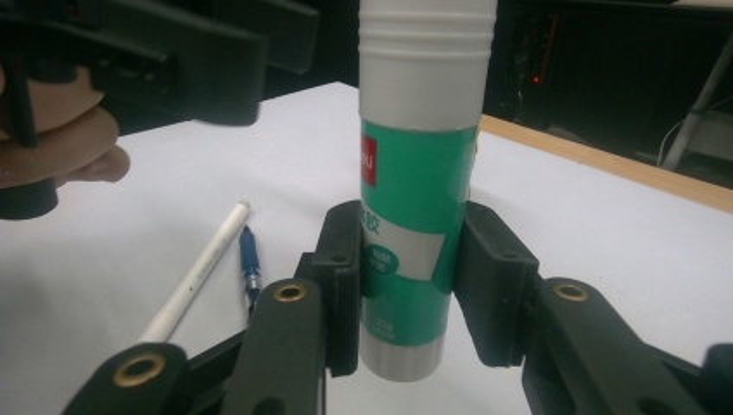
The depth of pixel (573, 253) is 0.273 meters.
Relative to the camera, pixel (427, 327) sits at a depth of 0.095 meters.
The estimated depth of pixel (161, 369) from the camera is 0.052 meters.
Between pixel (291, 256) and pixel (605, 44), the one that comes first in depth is pixel (291, 256).
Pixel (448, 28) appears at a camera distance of 0.066 meters.
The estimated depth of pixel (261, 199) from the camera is 0.332 meters.
